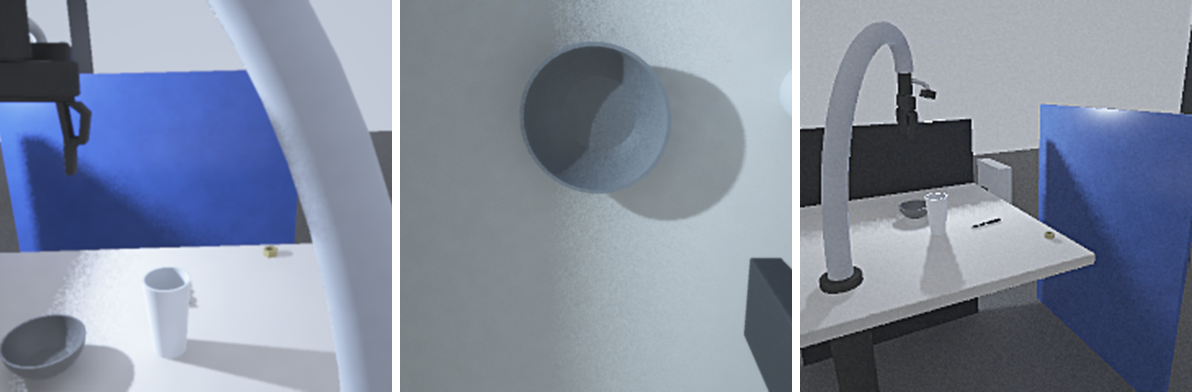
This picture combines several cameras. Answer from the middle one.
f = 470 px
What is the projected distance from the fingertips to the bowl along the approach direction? The approach-axis offset between the TCP and the bowl is 26.7 centimetres.
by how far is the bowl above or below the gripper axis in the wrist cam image The TCP, moving up or down in the tool frame to center on the bowl, needs to go 1.6 centimetres up.
